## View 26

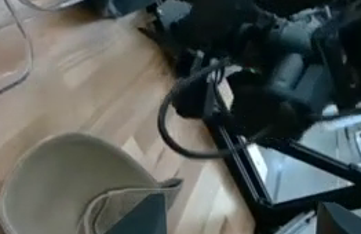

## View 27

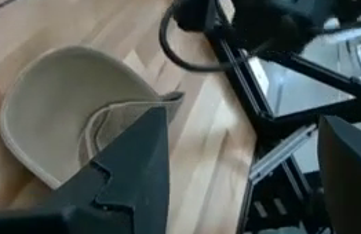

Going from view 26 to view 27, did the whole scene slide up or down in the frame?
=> up
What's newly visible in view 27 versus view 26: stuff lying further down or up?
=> down
